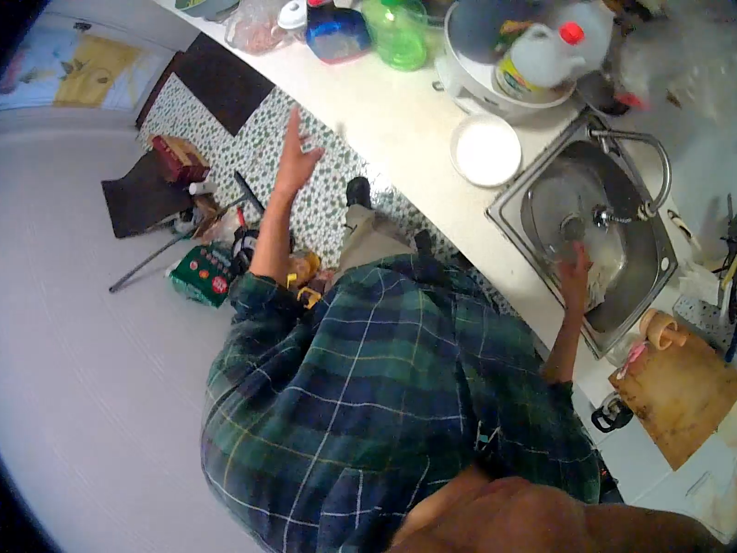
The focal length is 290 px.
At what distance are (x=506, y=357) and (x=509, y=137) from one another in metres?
0.402

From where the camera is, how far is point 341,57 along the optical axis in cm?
48.8

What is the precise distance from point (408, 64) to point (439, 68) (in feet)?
0.264

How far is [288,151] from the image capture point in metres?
0.399

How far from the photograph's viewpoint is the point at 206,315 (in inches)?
36.28

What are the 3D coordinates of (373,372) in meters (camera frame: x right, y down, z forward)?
(0.003, 0.079, 0.224)

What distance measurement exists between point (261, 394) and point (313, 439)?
5.8cm

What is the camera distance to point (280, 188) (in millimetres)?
398

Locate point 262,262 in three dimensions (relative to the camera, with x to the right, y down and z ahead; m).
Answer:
(-0.157, -0.019, 0.399)

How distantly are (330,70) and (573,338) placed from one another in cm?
75.7

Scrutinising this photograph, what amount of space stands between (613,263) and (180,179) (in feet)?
6.019

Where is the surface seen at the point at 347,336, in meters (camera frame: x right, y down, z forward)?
(-0.021, 0.058, 0.271)

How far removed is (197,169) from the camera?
4.078 ft

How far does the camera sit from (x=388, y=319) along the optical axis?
0.288 m

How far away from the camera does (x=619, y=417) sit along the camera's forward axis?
1.739ft

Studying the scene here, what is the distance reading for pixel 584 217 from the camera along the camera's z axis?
25.69 inches

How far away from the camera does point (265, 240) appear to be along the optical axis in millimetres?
398

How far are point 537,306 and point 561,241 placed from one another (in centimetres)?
27.9
